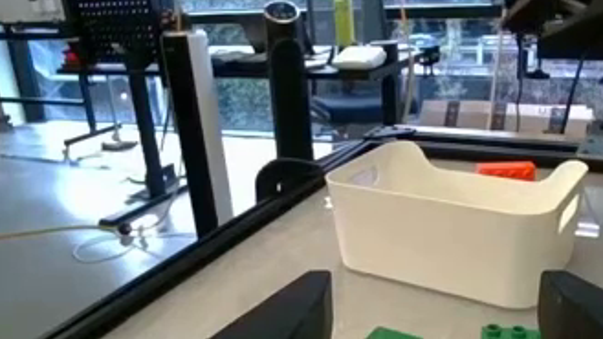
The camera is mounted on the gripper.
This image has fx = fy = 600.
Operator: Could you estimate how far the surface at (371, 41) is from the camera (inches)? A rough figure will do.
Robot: 109 in.
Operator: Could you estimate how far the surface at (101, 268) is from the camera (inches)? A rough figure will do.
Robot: 105 in.
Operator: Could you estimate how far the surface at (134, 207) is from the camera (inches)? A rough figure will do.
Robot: 129 in.
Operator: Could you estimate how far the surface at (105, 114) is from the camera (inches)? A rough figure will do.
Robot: 179 in.
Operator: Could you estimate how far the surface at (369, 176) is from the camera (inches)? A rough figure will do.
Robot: 23 in.
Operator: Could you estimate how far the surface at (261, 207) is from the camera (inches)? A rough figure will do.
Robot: 25 in.
